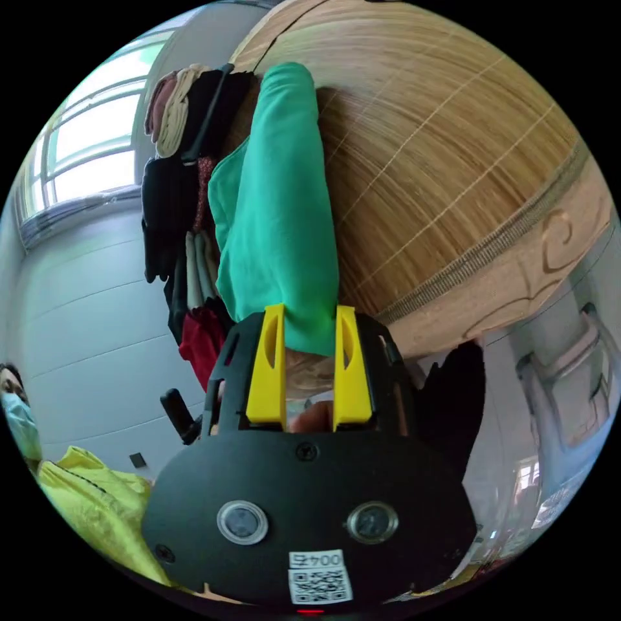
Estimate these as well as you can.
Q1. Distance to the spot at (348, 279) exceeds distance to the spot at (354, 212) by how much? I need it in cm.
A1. 2.5 cm

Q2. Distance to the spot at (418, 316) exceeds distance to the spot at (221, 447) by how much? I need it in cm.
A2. 8.4 cm

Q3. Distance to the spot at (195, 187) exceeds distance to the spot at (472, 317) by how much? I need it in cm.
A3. 34.1 cm

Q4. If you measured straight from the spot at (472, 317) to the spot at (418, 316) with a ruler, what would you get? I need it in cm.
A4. 4.3 cm

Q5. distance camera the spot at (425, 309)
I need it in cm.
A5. 12.2 cm

